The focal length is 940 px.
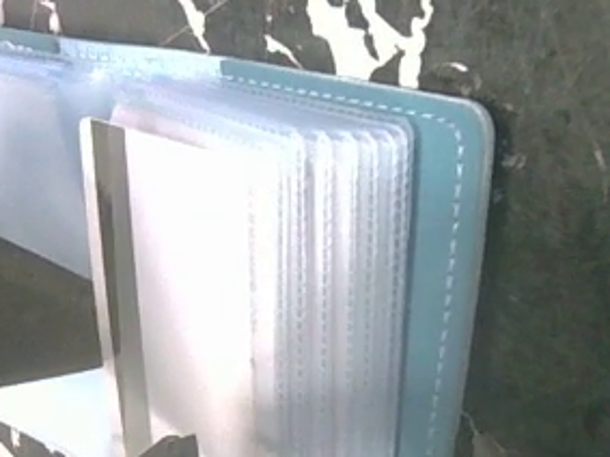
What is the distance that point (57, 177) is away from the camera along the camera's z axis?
0.202m

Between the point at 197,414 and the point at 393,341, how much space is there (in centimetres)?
3.9

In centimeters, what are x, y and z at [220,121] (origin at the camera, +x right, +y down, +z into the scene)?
(-1.3, -1.7, 15.2)

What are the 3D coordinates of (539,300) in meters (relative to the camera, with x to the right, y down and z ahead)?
(0.037, 0.011, 0.144)

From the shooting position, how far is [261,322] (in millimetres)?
147

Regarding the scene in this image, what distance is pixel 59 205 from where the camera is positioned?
0.205 metres

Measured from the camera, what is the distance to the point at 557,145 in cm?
13.7

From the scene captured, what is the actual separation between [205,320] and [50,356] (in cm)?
5.7

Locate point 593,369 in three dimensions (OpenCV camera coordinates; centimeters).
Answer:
(4.5, 2.2, 14.1)

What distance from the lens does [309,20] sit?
0.532 ft

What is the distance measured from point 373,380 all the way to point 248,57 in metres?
0.063

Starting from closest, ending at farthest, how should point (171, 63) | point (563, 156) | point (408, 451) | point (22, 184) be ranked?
point (563, 156) < point (408, 451) < point (171, 63) < point (22, 184)

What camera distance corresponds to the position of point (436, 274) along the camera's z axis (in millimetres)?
150

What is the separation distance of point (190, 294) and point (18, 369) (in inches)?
2.44

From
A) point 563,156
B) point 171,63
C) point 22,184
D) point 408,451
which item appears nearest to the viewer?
point 563,156

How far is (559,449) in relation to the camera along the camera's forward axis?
0.148m

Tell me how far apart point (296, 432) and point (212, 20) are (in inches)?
3.03

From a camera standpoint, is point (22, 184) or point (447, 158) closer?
point (447, 158)

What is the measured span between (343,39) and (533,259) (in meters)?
0.048

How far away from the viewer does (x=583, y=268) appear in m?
0.138

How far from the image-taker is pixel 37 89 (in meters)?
0.202

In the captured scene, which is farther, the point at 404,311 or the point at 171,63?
the point at 171,63

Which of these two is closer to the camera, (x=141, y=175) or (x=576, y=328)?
(x=576, y=328)
